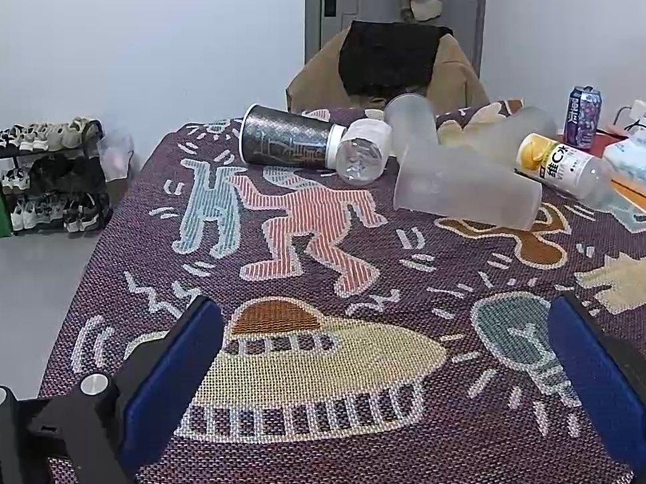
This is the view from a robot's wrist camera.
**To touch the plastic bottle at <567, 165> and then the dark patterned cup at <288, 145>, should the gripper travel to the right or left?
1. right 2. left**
2.

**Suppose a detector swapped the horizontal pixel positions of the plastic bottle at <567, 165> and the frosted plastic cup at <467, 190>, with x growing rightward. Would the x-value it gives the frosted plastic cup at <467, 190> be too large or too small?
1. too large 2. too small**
1.

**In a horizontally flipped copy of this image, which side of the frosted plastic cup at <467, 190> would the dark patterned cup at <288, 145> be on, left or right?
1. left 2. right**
2.

